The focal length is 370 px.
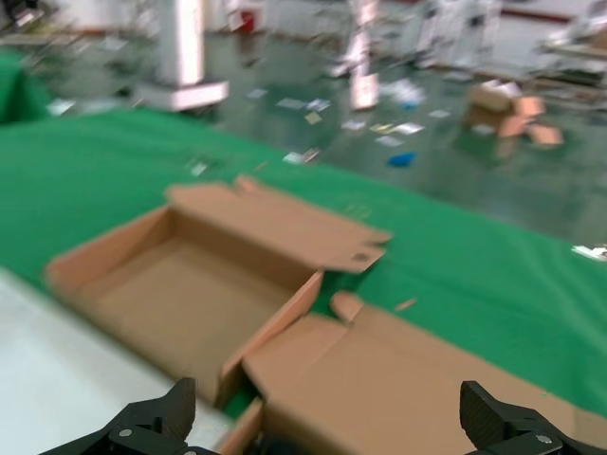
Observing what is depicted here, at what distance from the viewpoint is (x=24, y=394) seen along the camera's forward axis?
316mm

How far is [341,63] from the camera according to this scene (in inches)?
208.05

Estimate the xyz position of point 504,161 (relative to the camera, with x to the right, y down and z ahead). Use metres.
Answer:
(1.785, -0.615, 3.318)

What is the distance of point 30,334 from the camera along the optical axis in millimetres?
369

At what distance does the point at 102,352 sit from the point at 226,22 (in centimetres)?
642.1

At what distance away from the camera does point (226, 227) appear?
0.493 m

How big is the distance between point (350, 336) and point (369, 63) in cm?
653.7

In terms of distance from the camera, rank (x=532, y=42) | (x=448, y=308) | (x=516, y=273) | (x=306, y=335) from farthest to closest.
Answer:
(x=532, y=42)
(x=516, y=273)
(x=448, y=308)
(x=306, y=335)

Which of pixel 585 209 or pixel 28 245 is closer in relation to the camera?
pixel 28 245

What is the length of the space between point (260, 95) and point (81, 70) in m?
2.111

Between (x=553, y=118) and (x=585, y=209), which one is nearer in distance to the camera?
(x=585, y=209)

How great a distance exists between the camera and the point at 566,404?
1.254 feet

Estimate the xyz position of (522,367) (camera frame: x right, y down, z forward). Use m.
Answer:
(0.247, 0.157, 0.419)

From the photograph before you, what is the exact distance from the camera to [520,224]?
2358mm

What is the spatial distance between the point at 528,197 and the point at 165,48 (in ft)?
10.113

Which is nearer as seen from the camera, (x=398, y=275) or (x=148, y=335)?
(x=148, y=335)

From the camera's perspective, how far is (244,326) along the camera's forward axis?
1.375 feet

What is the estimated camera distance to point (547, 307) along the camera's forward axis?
1.687 feet

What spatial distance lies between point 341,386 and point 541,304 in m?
0.359

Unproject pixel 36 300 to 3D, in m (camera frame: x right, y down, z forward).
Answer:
(-0.297, 0.079, 0.406)

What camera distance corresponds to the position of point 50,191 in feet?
1.985

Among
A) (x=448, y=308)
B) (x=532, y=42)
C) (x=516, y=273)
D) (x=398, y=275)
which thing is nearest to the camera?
(x=448, y=308)

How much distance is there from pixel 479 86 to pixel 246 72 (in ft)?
9.412
